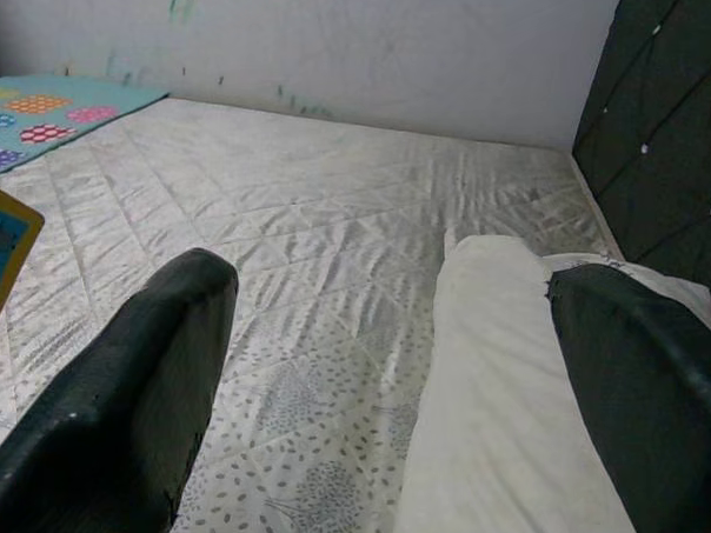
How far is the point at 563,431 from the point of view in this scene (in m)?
0.366

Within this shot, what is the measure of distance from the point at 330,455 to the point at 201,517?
0.441ft

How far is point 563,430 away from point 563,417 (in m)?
0.012

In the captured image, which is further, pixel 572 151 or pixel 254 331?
pixel 572 151

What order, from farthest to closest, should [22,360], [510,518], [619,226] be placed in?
[619,226] > [22,360] > [510,518]

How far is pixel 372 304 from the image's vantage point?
0.716 m

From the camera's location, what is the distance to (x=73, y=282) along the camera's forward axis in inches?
27.83

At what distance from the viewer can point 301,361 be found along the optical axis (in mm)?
612

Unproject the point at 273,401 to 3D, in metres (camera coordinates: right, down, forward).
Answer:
(-0.094, 0.156, 0.557)

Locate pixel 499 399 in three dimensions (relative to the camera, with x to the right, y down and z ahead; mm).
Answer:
(121, 112, 406)

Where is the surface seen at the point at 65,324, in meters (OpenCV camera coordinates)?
(-0.384, 0.076, 0.634)

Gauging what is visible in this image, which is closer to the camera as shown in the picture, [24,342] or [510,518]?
[510,518]

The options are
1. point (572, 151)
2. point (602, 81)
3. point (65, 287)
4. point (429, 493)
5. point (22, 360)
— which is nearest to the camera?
point (429, 493)

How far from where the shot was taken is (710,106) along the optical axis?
0.677 meters

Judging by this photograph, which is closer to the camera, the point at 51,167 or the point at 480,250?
the point at 480,250

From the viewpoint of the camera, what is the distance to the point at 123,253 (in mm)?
772

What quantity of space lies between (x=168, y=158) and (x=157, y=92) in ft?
1.640

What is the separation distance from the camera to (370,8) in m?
1.228

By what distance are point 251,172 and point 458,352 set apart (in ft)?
2.382

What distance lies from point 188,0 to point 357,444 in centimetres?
131.6

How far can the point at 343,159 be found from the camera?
115.1 centimetres

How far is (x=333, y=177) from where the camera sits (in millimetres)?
1064

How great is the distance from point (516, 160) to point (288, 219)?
63.4cm
